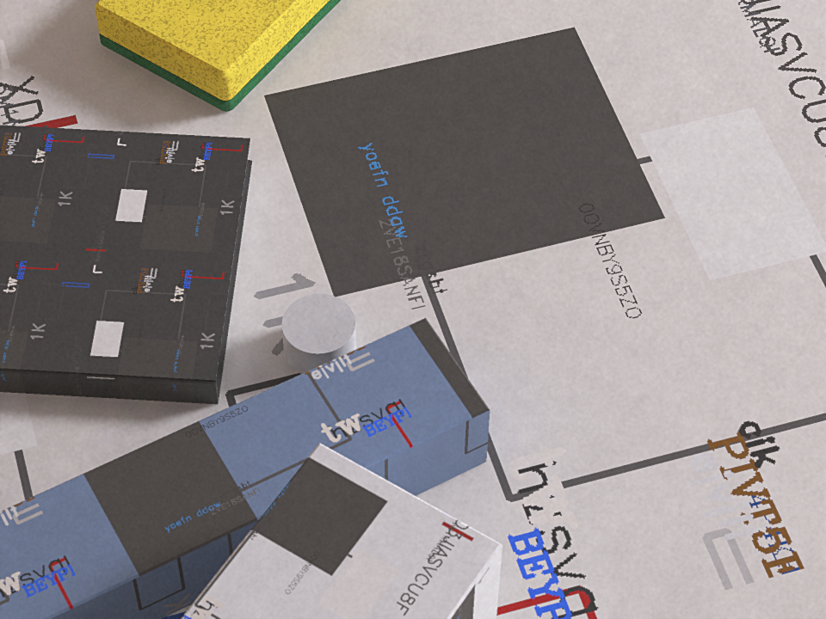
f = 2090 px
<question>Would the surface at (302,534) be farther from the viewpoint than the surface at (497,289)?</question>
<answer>No</answer>
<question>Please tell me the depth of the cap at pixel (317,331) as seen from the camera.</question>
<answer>79.9 centimeters</answer>
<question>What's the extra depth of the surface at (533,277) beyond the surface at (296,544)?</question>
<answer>15.7 centimeters</answer>
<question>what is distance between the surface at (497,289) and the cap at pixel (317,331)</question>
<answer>7.9 centimeters</answer>
